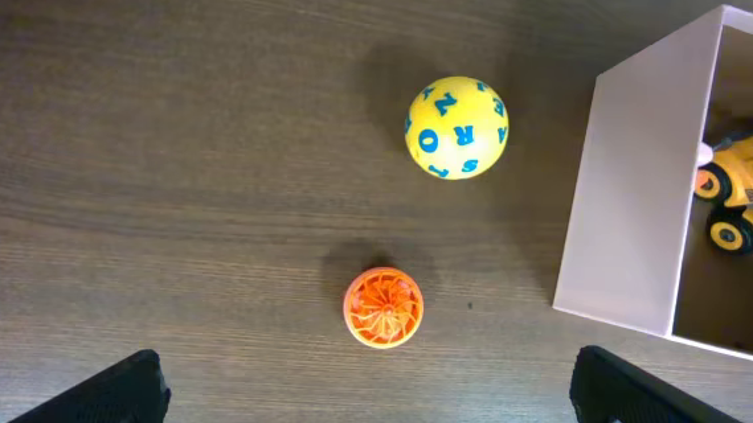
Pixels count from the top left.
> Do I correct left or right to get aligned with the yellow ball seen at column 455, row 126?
right
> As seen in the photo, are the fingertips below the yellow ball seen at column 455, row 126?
yes
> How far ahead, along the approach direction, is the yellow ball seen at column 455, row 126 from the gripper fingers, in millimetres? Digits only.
180
